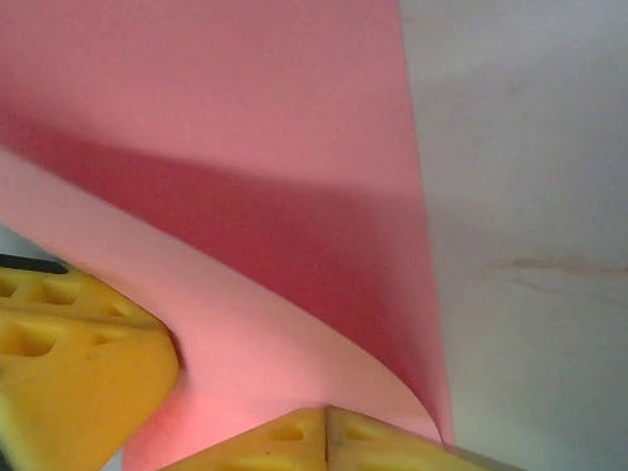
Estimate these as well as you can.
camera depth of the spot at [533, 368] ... 6.2 cm
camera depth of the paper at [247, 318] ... 9.4 cm
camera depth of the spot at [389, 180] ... 6.4 cm
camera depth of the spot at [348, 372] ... 8.2 cm
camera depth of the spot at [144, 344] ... 11.0 cm
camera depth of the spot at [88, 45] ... 9.1 cm
